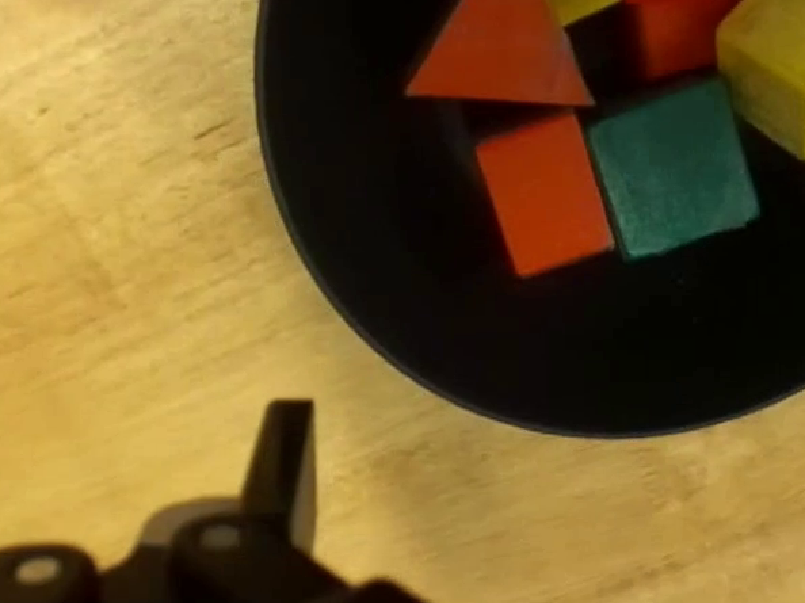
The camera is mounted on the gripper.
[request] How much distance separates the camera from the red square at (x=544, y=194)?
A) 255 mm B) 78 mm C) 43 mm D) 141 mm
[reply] A) 255 mm
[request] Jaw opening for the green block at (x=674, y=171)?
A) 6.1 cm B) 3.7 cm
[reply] B) 3.7 cm
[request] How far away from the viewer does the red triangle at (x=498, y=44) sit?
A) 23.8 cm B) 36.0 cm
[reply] A) 23.8 cm
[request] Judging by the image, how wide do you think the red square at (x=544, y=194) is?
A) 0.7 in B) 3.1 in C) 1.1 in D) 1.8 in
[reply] C) 1.1 in
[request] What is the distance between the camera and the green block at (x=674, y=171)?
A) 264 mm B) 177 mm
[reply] A) 264 mm
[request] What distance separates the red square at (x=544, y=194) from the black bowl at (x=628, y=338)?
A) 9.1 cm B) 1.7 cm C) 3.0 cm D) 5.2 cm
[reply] D) 5.2 cm
